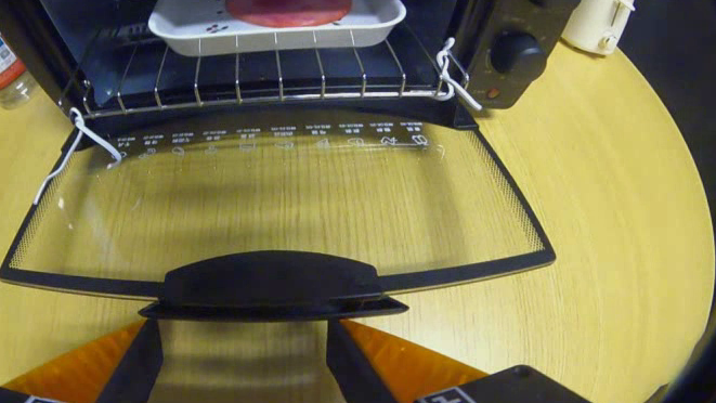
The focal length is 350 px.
Figure out whether point 55,379 or point 323,157 is nearer the camera.

Point 55,379

Under 100 mm from the camera, point 450,200?

No

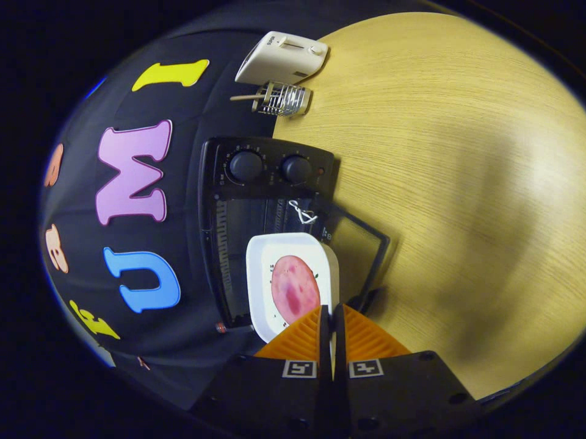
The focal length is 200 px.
Figure out whether point 336,188 or point 455,283 is nearer the camera.

Point 455,283

Under 300 mm from the camera, point 303,141?

No

